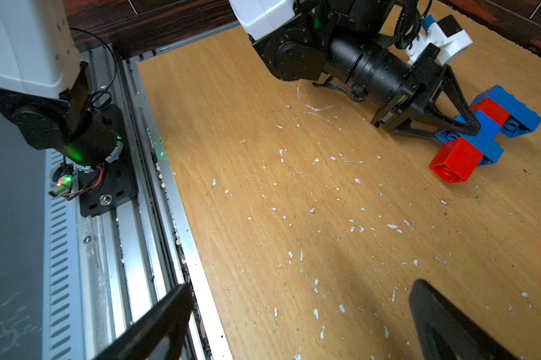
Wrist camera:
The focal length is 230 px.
Prompt: Compute the distance between the fingertips and the blue brick near column 523, row 121. [inches] Reply in plain English.
Response: That's about 13.2 in.

